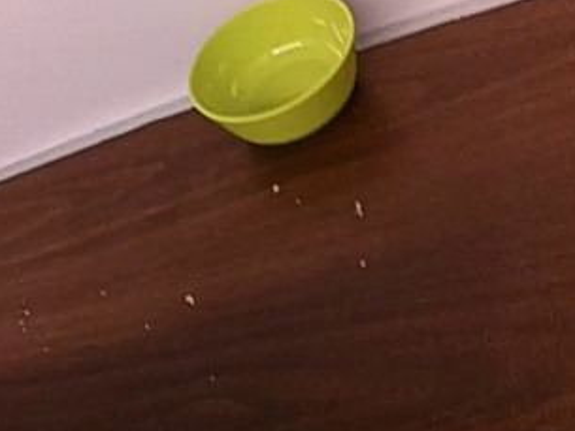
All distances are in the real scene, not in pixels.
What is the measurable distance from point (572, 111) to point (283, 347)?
211 mm

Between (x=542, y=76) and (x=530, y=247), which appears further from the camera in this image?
(x=542, y=76)

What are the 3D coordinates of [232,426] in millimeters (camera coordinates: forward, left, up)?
(323, 29, -111)

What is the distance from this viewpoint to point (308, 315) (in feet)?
1.122

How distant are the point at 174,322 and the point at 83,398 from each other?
0.248ft

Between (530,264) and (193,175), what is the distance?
23.2cm

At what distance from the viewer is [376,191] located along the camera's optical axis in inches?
14.48

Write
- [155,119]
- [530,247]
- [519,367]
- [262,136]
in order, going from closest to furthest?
1. [519,367]
2. [530,247]
3. [262,136]
4. [155,119]

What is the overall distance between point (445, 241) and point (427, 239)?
0.035 feet

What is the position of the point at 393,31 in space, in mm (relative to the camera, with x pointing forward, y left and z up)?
(435, -75, 130)

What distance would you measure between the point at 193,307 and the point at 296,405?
94 mm

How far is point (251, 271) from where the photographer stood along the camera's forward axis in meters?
0.372

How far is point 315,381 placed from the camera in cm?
31.9

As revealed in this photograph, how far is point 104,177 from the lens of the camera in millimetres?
470

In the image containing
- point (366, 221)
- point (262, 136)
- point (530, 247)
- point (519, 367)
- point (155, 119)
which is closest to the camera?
point (519, 367)

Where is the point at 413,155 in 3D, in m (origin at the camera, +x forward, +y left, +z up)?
(0.370, -0.074, 0.035)

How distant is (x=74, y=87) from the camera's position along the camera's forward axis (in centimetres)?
48.1

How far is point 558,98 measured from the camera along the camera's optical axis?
0.350 metres

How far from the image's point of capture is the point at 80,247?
1.441ft

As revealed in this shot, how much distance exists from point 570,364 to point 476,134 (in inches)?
5.86

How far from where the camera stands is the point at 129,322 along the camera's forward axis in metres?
0.386

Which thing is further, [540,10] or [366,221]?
[540,10]

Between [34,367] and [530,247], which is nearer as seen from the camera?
[530,247]
